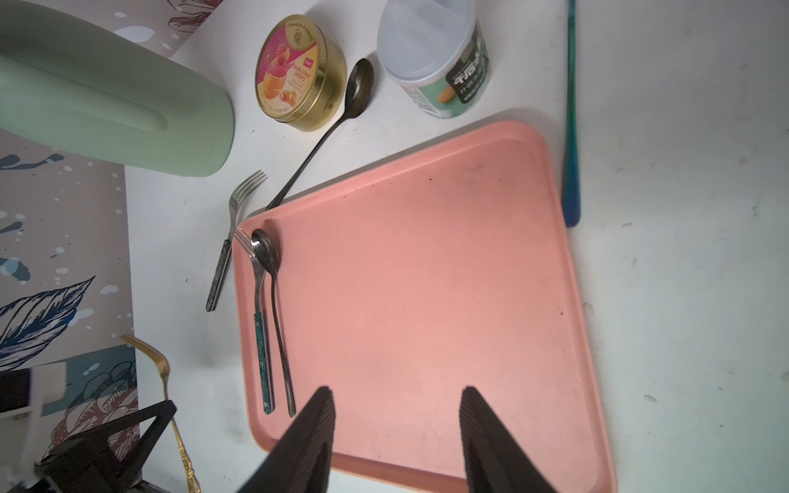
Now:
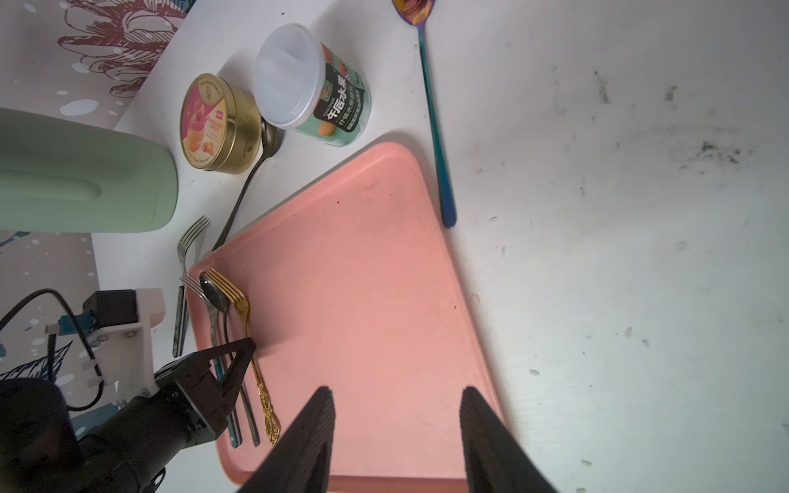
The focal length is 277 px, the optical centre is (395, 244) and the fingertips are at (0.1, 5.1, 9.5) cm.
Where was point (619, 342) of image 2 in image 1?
[769, 384]
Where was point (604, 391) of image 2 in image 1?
[735, 433]
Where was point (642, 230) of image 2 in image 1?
out of view
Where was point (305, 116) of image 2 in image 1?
[438, 76]
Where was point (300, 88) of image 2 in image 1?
[443, 42]
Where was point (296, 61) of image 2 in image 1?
[443, 11]
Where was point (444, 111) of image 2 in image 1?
[583, 97]
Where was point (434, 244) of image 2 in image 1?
[548, 243]
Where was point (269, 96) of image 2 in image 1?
[400, 47]
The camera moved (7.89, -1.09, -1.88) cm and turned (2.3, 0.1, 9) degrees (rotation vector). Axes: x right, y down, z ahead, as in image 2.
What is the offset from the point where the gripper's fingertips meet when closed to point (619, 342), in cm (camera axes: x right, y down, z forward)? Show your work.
Match in image 1: (769, 384)
Lens distortion: small
Without the rotation = (769, 384) rotated by (-2.3, -0.1, -9) degrees = (792, 336)
Parallax in x = 792 - 619 = 173 px
Pixels from centre = 792 - 395 = 397 px
Depth = (focal length · move right - pixels from centre · move ahead) / parallax = (277 · 7.89 - 397 · (-1.88)) / 173 = (2185.53 - (-746.36)) / 173 = 2931.89 / 173 = 16.9 cm
Right of the camera ≈ 13.7 cm
Down from the camera ≈ 5.7 cm
Offset = (right, down, depth) - fingertips = (13.7, 5.7, 16.9) - (0.1, 5.1, 9.5) = (13.6, 0.6, 7.4) cm
Between the fingers? no
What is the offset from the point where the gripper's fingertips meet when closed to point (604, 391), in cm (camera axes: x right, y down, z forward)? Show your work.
Match in image 1: (735, 433)
Lens distortion: small
Without the rotation = (735, 433) rotated by (-2.3, -0.1, -9) degrees = (769, 392)
Parallax in x = 769 - 604 = 165 px
Pixels from centre = 769 - 395 = 374 px
Depth = (focal length · move right - pixels from centre · move ahead) / parallax = (277 · 7.89 - 374 · (-1.88)) / 165 = (2185.53 - (-703.12)) / 165 = 2888.65 / 165 = 17.5 cm
Right of the camera ≈ 13.2 cm
Down from the camera ≈ 8.7 cm
Offset = (right, down, depth) - fingertips = (13.2, 8.7, 17.5) - (0.1, 5.1, 9.5) = (13.1, 3.6, 8.0) cm
Between the fingers? no
